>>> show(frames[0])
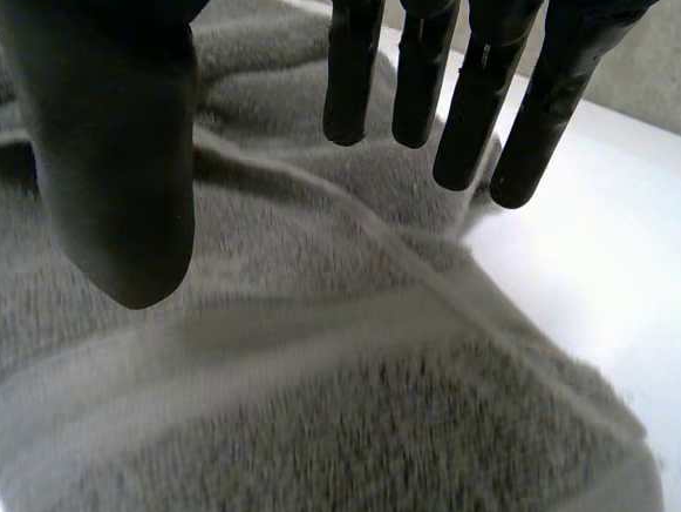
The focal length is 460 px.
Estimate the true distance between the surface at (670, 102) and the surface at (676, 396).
around 0.506 meters
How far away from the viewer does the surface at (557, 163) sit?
around 0.412 meters
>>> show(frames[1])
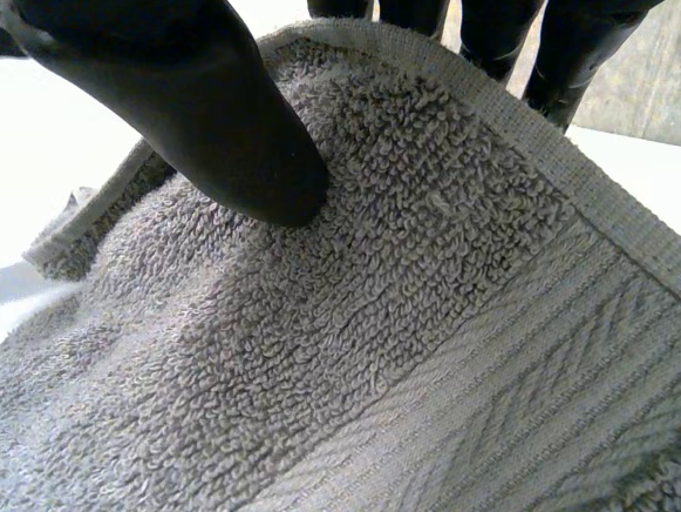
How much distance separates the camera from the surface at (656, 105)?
around 0.566 meters
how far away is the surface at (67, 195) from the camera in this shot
around 0.458 meters
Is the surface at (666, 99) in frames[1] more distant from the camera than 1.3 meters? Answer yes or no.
no
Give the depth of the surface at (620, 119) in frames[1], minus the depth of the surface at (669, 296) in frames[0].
0.337 meters
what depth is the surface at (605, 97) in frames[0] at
around 0.607 meters
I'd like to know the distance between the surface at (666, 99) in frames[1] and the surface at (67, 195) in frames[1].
around 0.693 meters
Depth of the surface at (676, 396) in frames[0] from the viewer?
around 0.203 meters
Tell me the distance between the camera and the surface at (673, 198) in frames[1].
around 0.437 meters
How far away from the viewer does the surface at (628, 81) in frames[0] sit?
around 0.581 meters
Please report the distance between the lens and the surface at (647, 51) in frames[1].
around 0.553 meters
